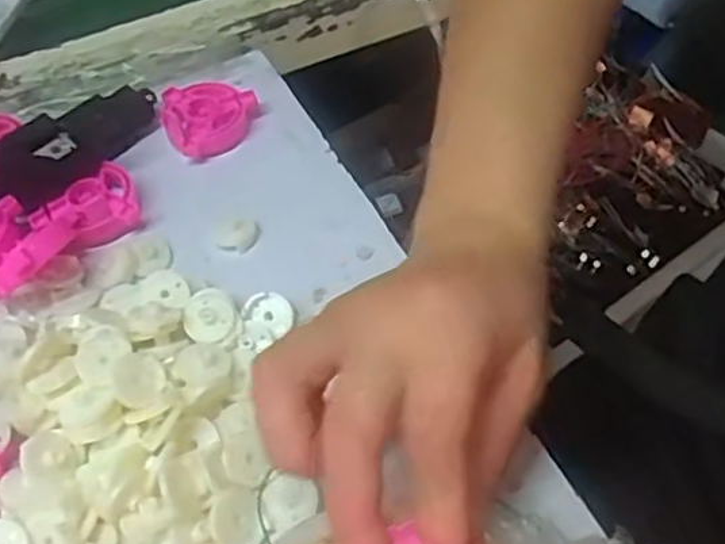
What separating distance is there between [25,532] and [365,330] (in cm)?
15.6

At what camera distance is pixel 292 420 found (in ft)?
0.842

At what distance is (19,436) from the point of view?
33.0 centimetres

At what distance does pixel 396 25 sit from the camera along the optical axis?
55.3cm

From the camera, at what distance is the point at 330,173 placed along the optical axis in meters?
0.434

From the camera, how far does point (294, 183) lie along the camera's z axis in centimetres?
43.2

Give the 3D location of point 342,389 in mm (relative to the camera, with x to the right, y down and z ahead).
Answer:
(-7, 38, 256)

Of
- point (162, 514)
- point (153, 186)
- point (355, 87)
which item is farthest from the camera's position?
point (355, 87)

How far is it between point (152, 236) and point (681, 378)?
0.279 metres

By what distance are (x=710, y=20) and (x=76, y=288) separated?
0.966m

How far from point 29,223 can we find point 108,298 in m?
0.078

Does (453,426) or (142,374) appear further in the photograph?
(142,374)

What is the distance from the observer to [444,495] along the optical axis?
0.251 metres

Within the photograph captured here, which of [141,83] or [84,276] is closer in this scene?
[84,276]

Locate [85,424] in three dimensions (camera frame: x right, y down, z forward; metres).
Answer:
(-0.111, 0.061, 0.316)

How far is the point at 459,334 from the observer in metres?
0.254

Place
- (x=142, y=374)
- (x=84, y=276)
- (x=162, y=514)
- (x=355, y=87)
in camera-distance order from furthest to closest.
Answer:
(x=355, y=87), (x=84, y=276), (x=142, y=374), (x=162, y=514)

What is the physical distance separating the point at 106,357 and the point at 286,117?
0.200 meters

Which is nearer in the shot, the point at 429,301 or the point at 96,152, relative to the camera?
the point at 429,301

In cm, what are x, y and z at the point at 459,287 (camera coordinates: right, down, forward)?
(3.1, 0.5, 25.8)

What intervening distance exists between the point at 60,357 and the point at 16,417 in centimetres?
3.0

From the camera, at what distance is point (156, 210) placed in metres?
0.422

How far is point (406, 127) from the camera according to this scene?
30.82 inches
